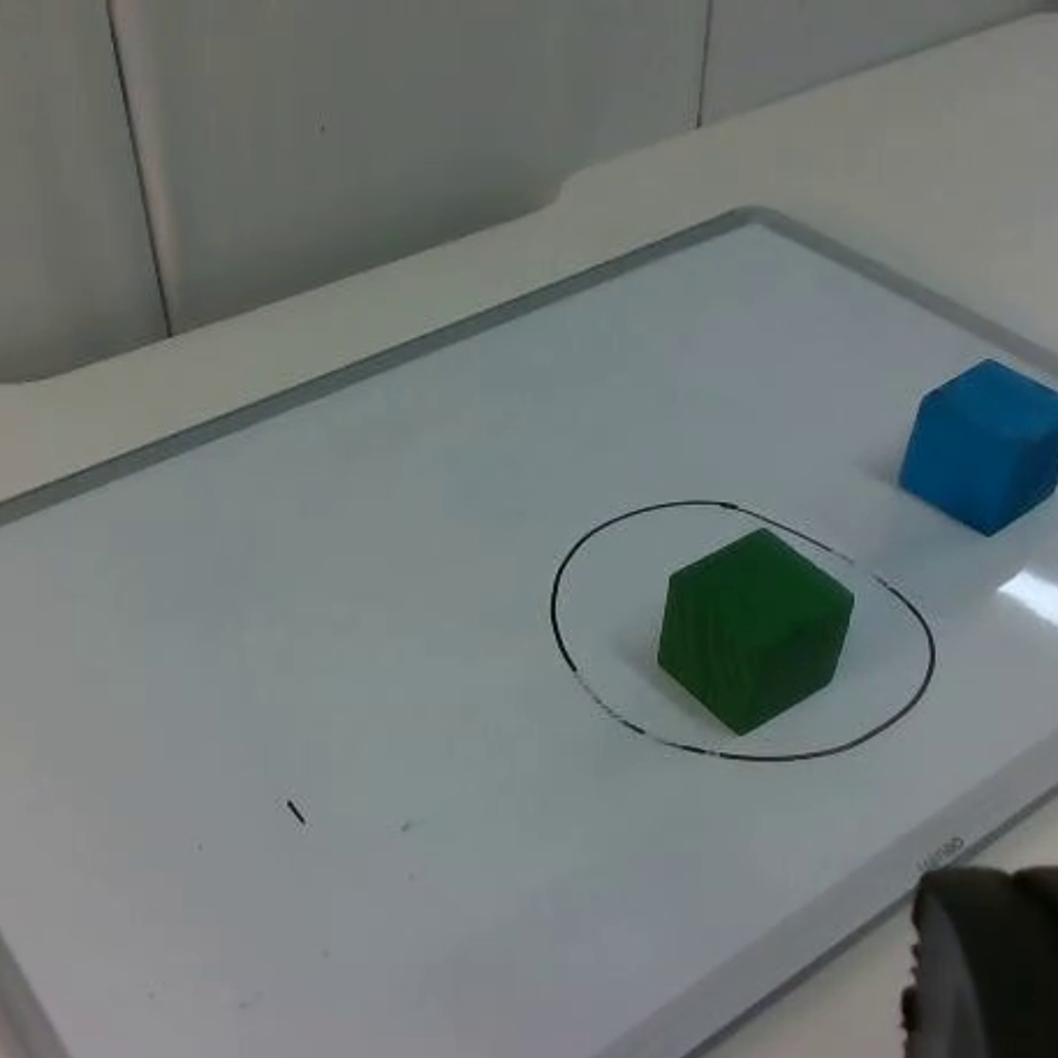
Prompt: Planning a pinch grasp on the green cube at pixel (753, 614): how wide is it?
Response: 7.1cm

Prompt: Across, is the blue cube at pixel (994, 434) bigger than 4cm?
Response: yes

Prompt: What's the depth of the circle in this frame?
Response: 60.1cm

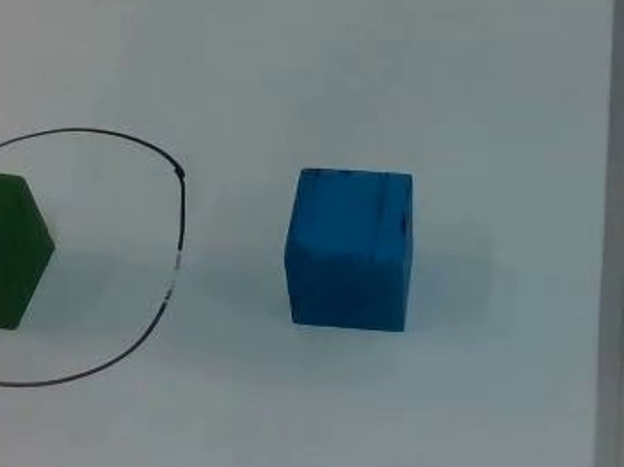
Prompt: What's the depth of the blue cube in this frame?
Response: 43.0cm

